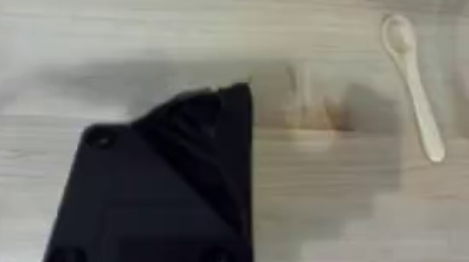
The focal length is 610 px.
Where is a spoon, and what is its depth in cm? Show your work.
Pixel: (399, 32)
Edges: (392, 13), (430, 160)
Apparent size = √((430 − 392)² + (160 − 13)²) = 152 px
Actual size ≈ 11.0 cm
Depth = focal length × actual size ÷ apparent size = 610 × 11.0 ÷ 152 = 44.1 cm
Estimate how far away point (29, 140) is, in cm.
40.5
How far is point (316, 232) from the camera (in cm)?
42.8
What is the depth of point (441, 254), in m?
0.440
